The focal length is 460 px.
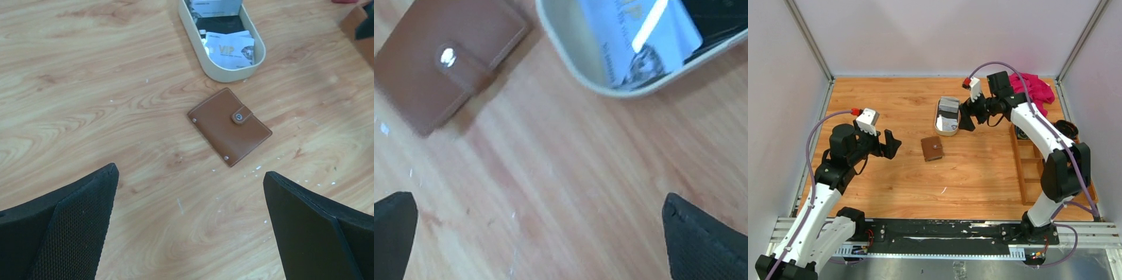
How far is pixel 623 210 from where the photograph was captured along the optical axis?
30.5cm

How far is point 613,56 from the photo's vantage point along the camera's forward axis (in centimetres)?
29.2

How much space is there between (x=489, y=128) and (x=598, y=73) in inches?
3.40

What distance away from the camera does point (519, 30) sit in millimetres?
298

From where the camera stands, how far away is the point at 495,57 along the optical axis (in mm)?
300

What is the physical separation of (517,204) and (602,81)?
0.102m

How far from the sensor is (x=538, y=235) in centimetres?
31.6

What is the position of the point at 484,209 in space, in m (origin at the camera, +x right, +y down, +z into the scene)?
(-0.054, 0.049, 0.323)

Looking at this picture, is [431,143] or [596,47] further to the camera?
[431,143]

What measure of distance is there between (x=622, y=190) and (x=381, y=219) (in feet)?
0.673

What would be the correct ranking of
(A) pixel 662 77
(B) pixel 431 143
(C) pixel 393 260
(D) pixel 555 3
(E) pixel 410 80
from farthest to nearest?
(B) pixel 431 143
(E) pixel 410 80
(D) pixel 555 3
(A) pixel 662 77
(C) pixel 393 260

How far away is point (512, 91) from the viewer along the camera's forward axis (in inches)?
12.52

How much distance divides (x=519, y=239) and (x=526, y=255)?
0.012 m

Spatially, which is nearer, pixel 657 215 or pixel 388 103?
pixel 657 215

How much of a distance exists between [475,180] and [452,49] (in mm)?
93

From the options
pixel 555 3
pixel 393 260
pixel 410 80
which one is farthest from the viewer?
pixel 410 80

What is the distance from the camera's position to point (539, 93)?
0.315 metres

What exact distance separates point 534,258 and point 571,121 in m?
0.098

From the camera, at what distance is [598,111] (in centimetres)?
30.7

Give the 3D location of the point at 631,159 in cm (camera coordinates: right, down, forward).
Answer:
(4.7, 1.3, 30.4)

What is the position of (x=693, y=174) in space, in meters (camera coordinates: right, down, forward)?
(0.086, 0.022, 0.297)

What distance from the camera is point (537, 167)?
316mm

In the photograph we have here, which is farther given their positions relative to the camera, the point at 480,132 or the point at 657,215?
the point at 480,132
